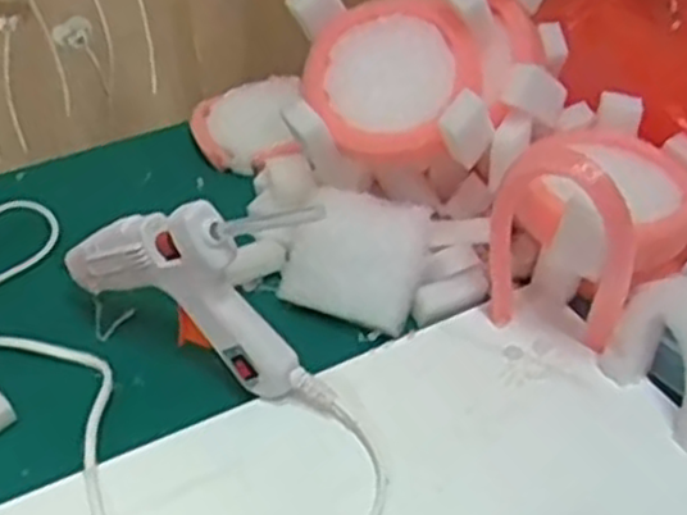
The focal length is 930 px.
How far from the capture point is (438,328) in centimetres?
53.7

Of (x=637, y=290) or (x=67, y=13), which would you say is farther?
(x=67, y=13)

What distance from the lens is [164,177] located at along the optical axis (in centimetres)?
66.7

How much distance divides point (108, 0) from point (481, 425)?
489 mm

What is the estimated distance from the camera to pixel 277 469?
46.5 cm

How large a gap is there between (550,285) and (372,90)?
154mm

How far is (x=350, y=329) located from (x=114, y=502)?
0.165m

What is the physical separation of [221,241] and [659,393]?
0.245m

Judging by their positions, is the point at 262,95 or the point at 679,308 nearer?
the point at 679,308

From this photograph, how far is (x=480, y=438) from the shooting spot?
47.0cm

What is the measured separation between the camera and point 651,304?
47.6cm

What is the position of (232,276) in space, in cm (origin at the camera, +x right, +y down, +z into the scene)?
(-6.9, 1.2, 58.0)

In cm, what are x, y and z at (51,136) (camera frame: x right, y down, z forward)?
(-25.3, -10.5, 81.1)

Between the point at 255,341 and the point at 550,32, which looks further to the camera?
the point at 550,32

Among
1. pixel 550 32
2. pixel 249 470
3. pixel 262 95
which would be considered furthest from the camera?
pixel 262 95

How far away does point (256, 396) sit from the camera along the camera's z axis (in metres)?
0.498

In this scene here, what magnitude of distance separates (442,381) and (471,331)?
0.047m

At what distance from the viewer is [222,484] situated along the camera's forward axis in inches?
18.01

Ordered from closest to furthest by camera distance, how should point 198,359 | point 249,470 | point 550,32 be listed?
point 249,470 → point 198,359 → point 550,32

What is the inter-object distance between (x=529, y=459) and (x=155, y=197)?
0.329 metres

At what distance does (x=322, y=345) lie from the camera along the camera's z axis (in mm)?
537

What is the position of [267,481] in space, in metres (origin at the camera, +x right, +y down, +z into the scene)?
(-0.038, 0.111, 0.460)

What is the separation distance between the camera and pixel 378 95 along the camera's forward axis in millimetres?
532
